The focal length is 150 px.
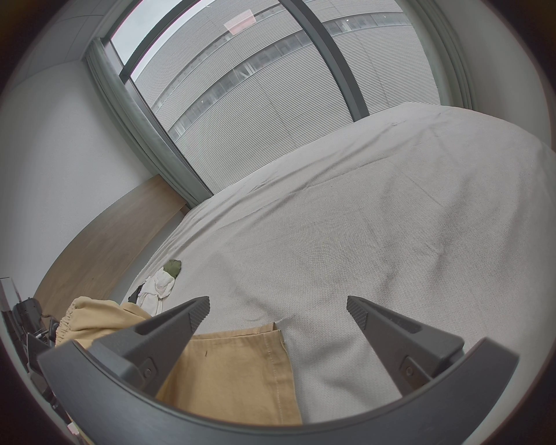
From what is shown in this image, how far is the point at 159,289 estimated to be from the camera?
0.360 metres

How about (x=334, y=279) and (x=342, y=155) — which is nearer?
(x=334, y=279)

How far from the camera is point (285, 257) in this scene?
237 millimetres

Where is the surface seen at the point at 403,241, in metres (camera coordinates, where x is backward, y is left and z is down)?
(-0.145, -0.151, 0.021)

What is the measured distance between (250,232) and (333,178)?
0.797ft

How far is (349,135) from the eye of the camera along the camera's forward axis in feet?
1.828

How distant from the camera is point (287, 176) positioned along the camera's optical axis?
0.531 meters

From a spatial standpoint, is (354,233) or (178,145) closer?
(354,233)

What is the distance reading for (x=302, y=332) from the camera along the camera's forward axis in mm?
135

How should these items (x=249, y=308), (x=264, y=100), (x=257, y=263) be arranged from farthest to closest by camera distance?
1. (x=264, y=100)
2. (x=257, y=263)
3. (x=249, y=308)

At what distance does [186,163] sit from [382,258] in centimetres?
148.0

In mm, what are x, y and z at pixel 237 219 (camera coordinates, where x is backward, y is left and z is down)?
(-473, 129, -13)

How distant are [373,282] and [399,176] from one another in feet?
0.699

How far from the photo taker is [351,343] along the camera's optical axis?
0.103 meters

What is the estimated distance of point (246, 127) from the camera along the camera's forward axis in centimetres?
97.9

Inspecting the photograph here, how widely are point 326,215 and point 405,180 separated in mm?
160

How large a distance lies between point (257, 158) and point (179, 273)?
96.7 cm

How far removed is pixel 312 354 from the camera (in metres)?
0.112

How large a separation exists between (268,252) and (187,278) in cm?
27.5

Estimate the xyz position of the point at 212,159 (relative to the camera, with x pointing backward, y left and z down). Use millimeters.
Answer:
(-1145, 547, -536)

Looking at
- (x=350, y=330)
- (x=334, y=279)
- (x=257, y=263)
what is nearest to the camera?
(x=350, y=330)

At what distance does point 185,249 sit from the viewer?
0.556 meters

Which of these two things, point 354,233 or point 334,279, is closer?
point 334,279
